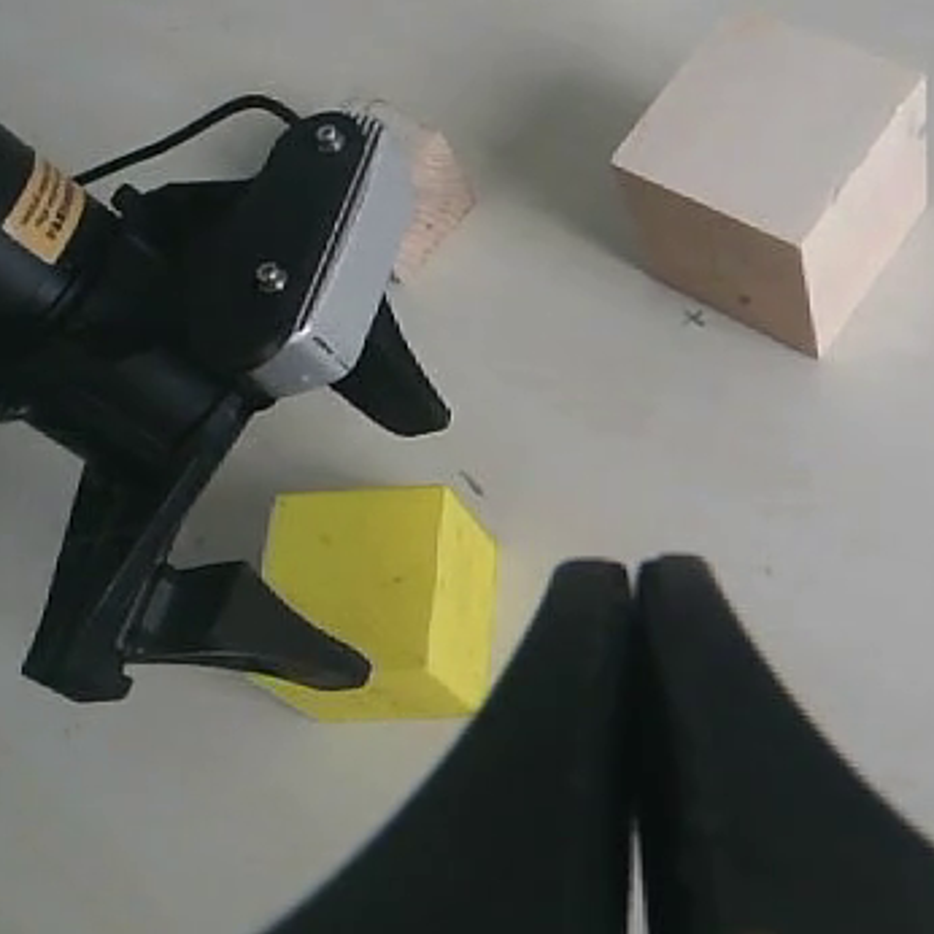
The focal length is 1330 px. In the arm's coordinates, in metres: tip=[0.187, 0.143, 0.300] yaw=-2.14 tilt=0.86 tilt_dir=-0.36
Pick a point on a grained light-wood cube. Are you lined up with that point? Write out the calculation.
Grained light-wood cube: at (773, 171)
Where the gripper would land if lowered vertically: (849, 895)
Gap right in the picture ≈ -0.006 m
Gap up in the picture ≈ 0.217 m
Picture right, in the arm's axes = (cos(yaw), sin(yaw)) = (cos(-2.14), sin(-2.14)) = (-0.539, -0.842)
Picture up, in the arm's axes = (-sin(yaw), cos(yaw)) = (0.842, -0.539)
Move = gap right × picture right + gap up × picture up = -0.006 × (-0.539, -0.842) + 0.217 × (0.842, -0.539) = (0.186, -0.112) m
New position = tip + move = (0.187, 0.143) + (0.186, -0.112) = (0.373, 0.031) m
Distance to move = √(0.186² + (-0.112)²) = 0.217 m
Lined up (within 0.02 m)? 0.217 ≥ 0.02, so no
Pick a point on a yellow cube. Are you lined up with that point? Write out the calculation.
Yellow cube: at (384, 568)
Where the gripper would land if lowered vertically: (849, 895)
Gap right in the picture ≈ -0.136 m
Gap up in the picture ≈ 0.090 m
Picture right, in the arm's axes = (cos(yaw), sin(yaw)) = (cos(-2.14), sin(-2.14)) = (-0.539, -0.842)
Picture up, in the arm's axes = (-sin(yaw), cos(yaw)) = (0.842, -0.539)
Move = gap right × picture right + gap up × picture up = -0.136 × (-0.539, -0.842) + 0.090 × (0.842, -0.539) = (0.149, 0.066) m
New position = tip + move = (0.187, 0.143) + (0.149, 0.066) = (0.336, 0.209) m
Distance to move = √(0.149² + 0.066²) = 0.163 m
Lined up (within 0.02 m)? 0.163 ≥ 0.02, so no
